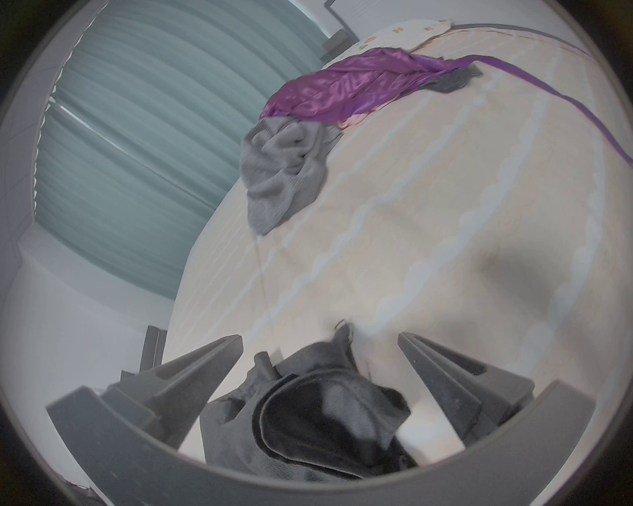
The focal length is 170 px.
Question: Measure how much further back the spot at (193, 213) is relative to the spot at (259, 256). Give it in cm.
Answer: 109.0 centimeters.

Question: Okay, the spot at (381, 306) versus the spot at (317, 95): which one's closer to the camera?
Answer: The spot at (381, 306).

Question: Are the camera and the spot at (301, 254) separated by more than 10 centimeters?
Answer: Yes.

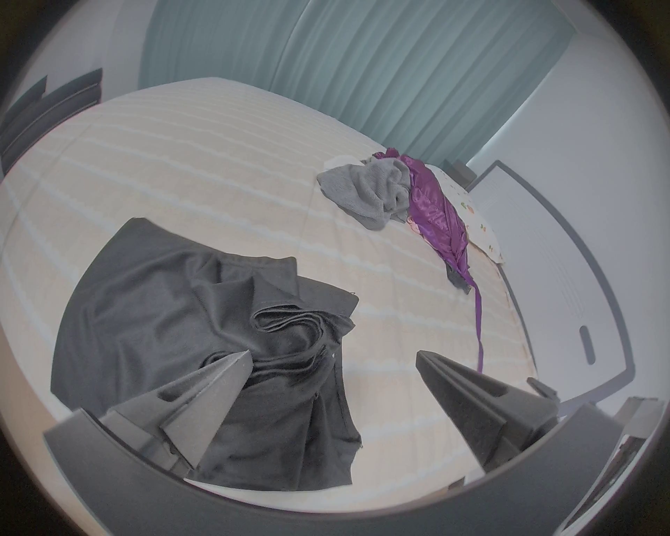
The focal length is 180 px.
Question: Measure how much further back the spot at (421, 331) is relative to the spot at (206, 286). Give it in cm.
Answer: 12.4 centimeters.

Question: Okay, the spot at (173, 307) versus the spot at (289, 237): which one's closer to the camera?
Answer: The spot at (173, 307).

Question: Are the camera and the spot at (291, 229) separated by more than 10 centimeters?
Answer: Yes.

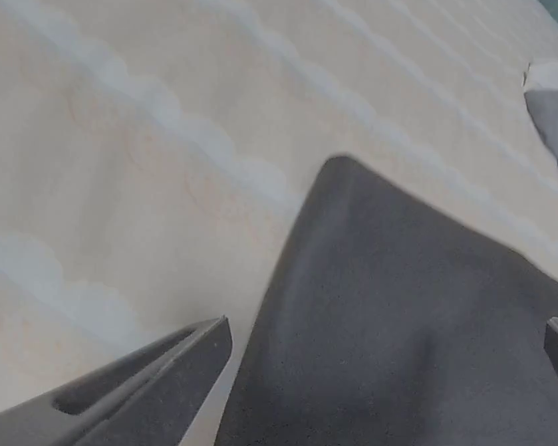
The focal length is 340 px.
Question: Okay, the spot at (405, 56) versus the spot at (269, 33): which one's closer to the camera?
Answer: The spot at (269, 33).

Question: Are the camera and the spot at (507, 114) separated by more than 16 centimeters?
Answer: Yes.

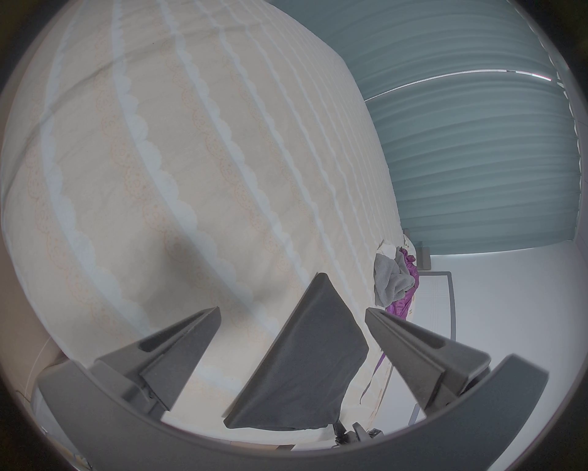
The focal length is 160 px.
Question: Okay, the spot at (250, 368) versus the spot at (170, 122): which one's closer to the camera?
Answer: The spot at (170, 122).

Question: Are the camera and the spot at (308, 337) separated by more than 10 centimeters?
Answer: Yes.

